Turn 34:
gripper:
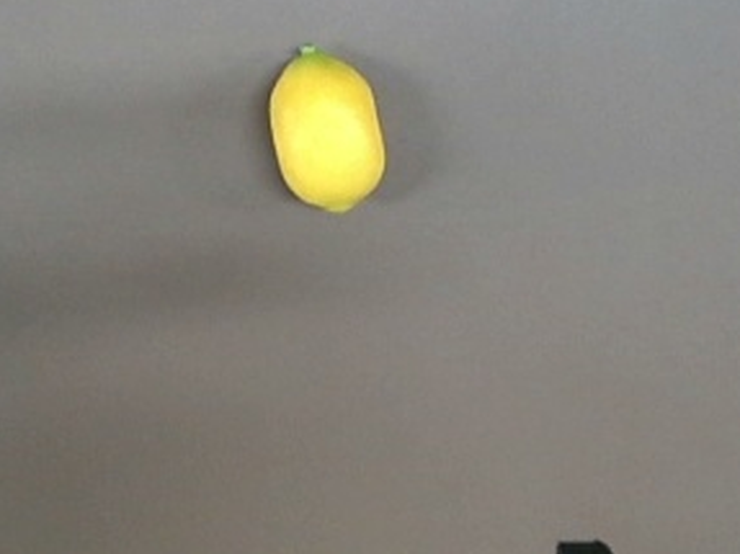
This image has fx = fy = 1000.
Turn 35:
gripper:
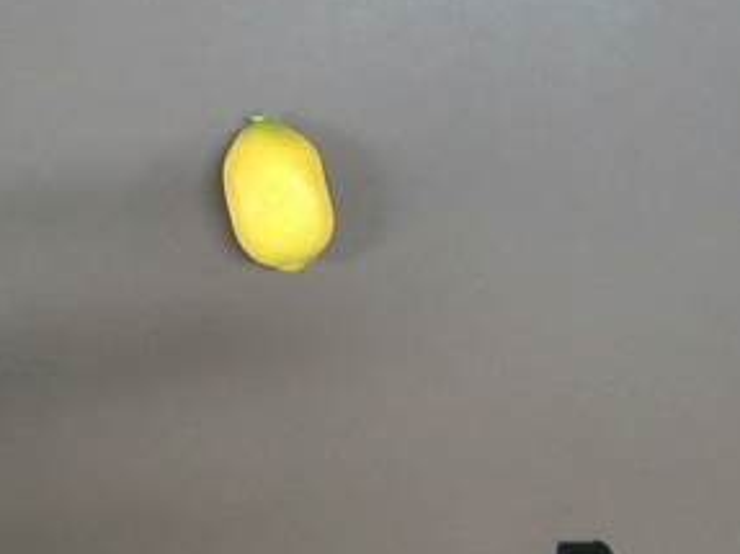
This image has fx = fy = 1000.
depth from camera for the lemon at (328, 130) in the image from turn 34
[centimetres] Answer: 51.8cm
